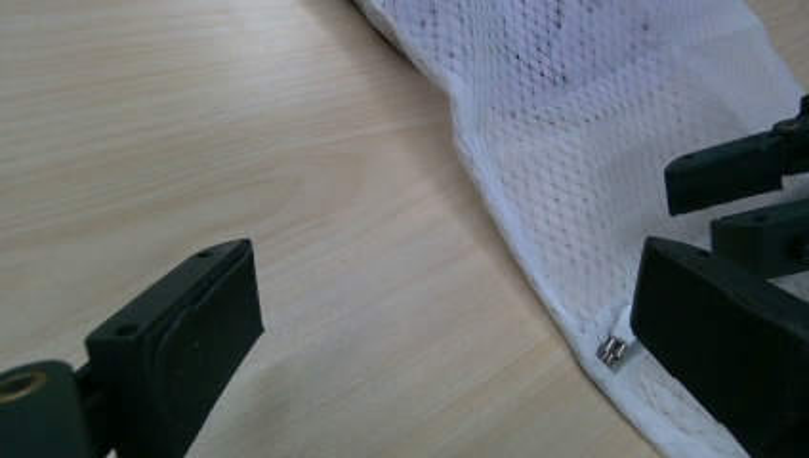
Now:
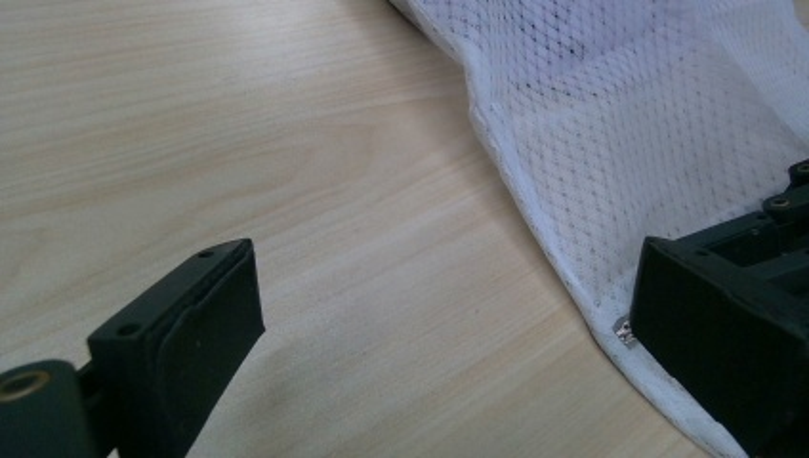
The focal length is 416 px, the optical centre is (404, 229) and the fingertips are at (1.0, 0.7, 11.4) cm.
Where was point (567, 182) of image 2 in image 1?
[552, 210]
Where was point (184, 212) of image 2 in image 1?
[170, 245]
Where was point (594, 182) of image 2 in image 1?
[577, 211]
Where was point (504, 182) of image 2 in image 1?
[488, 211]
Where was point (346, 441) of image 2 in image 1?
out of view
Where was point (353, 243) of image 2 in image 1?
[342, 274]
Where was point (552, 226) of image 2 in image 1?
[538, 253]
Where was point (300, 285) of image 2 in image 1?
[287, 318]
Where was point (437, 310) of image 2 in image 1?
[425, 341]
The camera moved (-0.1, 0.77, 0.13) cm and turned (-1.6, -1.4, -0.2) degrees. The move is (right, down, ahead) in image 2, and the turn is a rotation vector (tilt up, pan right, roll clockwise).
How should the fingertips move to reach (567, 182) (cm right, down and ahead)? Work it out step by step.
Same point in image 1: (552, 210)
Lens distortion: small
Without the rotation = (552, 210) rotated by (1.6, 1.4, 0.2) degrees = (564, 199)
Disparity in y = 199 - 182 = 17 px
Pixels from centre = 199 - 229 = -30 px
Depth = (focal length * move down - pixels from centre * move ahead) / disparity = (416 * 0.77 - (-30) * 0.13) / 17 = (320.32 - (-3.9)) / 17 = 324.22 / 17 = 19.1 cm
Right of the camera = (x - centre x) * depth / focal length = (567 - 404) * 19.1 / 416 = 7.5 cm
Down from the camera = (y - centre y) * depth / focal length = (182 - 229) * 19.1 / 416 = -2.2 cm
Offset = (right, down, depth) - fingertips = (7.5, -2.2, 19.1) - (1.0, 0.7, 11.4) = (6.5, -2.9, 7.7) cm
Between the fingers? no
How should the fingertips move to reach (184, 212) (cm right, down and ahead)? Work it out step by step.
Same point in image 1: (170, 245)
Lens distortion: small
Without the rotation = (170, 245) rotated by (1.6, 1.4, 0.2) degrees = (183, 232)
Disparity in y = 232 - 212 = 20 px
Pixels from centre = 232 - 229 = 3 px
Depth = (focal length * move down - pixels from centre * move ahead) / disparity = (416 * 0.77 - 3 * 0.13) / 20 = (320.32 - 0.39) / 20 = 319.93 / 20 = 16.0 cm
Right of the camera = (x - centre x) * depth / focal length = (184 - 404) * 16.0 / 416 = -8.5 cm
Down from the camera = (y - centre y) * depth / focal length = (212 - 229) * 16.0 / 416 = -0.7 cm
Offset = (right, down, depth) - fingertips = (-8.5, -0.7, 16.0) - (1.0, 0.7, 11.4) = (-9.5, -1.4, 4.6) cm
Between the fingers? no
